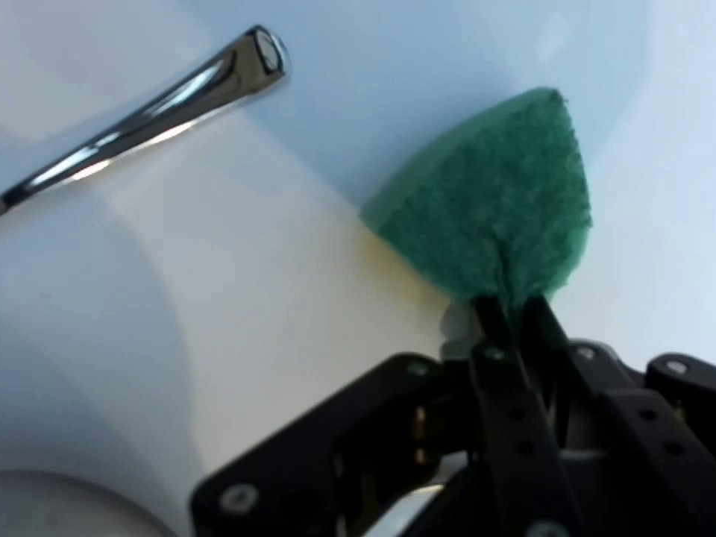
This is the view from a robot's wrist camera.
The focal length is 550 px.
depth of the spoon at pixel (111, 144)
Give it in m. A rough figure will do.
0.17m.
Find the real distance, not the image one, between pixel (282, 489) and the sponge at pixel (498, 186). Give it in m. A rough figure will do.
0.11m.
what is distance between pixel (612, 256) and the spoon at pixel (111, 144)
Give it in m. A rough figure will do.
0.16m.
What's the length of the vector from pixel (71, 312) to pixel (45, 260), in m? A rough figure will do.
0.02m.
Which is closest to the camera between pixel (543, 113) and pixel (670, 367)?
Pixel (670, 367).
